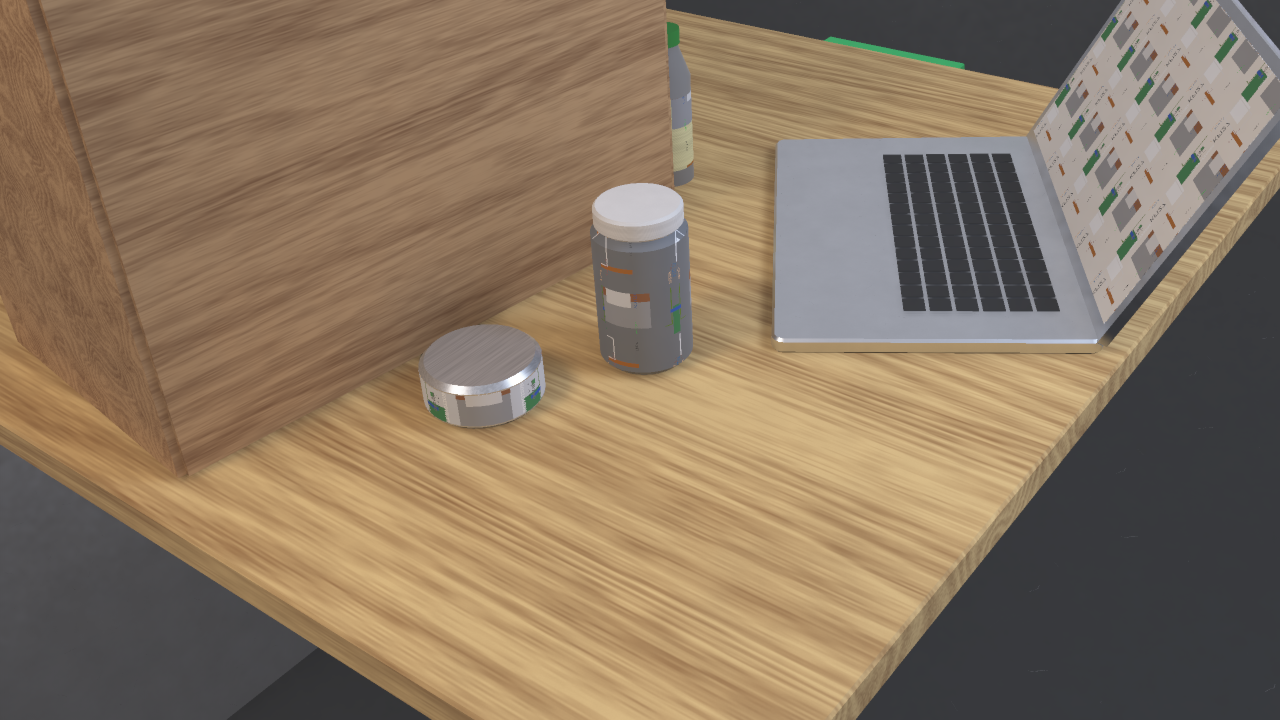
Report the depth value at the can @ x=482, y=376. I need it in centimeters. No need to be exact.
Estimated at 89 cm.
Please tell me the depth of pixel x=997, y=154 as seen from the camera. I need it in centimeters. No need to be exact.
118 cm from the camera.
How far from the camera would you say the jar @ x=642, y=278 is? I need it in centimeters. No need to be exact.
89 cm or so.
closest to cam between pixel x=657, y=353 and pixel x=822, y=113?
It's pixel x=657, y=353.
Please tell me the depth of the laptop @ x=1031, y=202 as seen from the camera. I need it in centimeters. No need to be exact.
110 cm from the camera.
Compute the norm of the vector from the laptop @ x=1031, y=202 to the jar @ x=642, y=278. I need it in centimeters. No need to be exact.
Looks like 39 cm.
Depth estimate for pixel x=1168, y=317, please. I need it in centimeters. No need to be exact.
I'd estimate 99 cm.
Work out how far the can @ x=482, y=376 is from pixel x=1168, y=317. I need it in centimeters. No need to be exact.
Around 51 cm, point to point.
